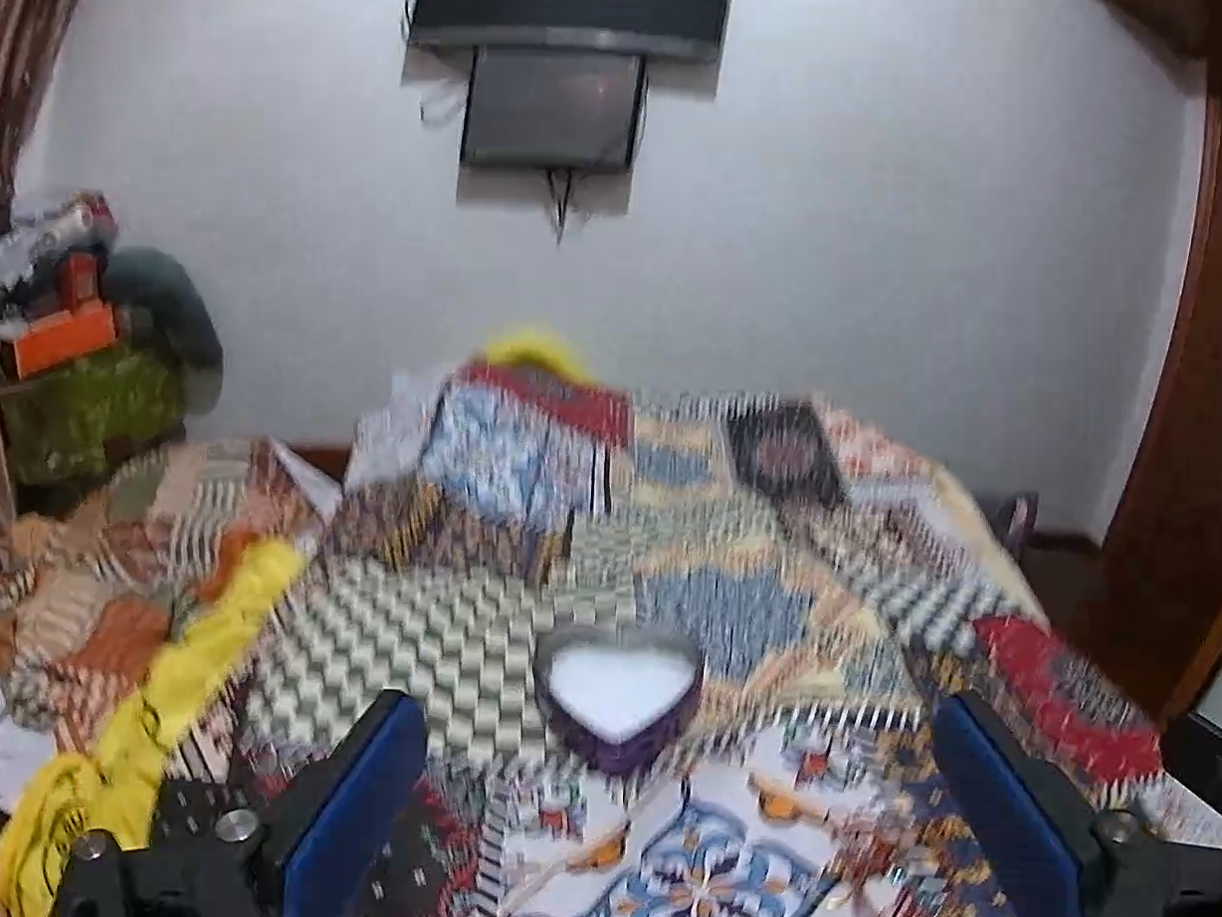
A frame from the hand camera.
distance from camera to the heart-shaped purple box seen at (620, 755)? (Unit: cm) 30.7 cm.
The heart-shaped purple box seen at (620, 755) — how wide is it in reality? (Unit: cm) 9.2 cm.
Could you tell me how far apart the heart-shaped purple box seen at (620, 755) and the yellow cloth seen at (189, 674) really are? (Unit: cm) 34.8 cm.
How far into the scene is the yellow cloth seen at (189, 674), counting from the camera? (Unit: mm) 348 mm.
